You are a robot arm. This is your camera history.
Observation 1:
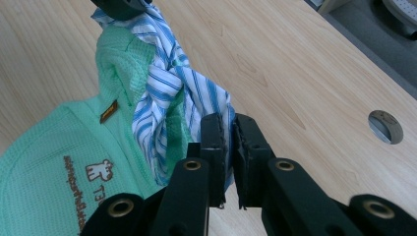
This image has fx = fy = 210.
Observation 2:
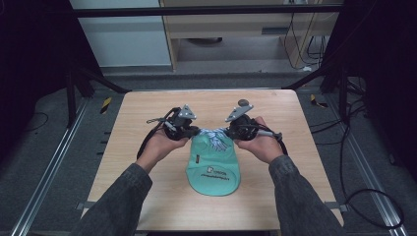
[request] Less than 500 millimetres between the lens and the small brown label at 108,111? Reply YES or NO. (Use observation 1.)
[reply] YES
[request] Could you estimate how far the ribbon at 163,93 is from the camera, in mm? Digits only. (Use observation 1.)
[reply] 97
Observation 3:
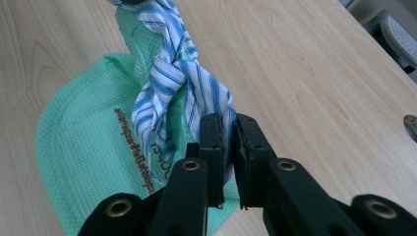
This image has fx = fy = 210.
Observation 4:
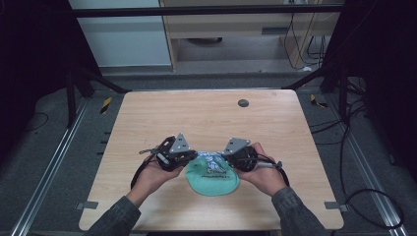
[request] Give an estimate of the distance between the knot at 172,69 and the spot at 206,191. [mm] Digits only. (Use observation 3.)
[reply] 57
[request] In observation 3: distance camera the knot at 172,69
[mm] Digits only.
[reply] 95
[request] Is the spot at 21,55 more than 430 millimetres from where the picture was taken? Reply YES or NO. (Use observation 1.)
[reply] NO
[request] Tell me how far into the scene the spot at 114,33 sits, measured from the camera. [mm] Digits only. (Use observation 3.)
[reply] 225
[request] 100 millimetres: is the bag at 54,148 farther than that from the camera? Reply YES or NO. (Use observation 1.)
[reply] YES
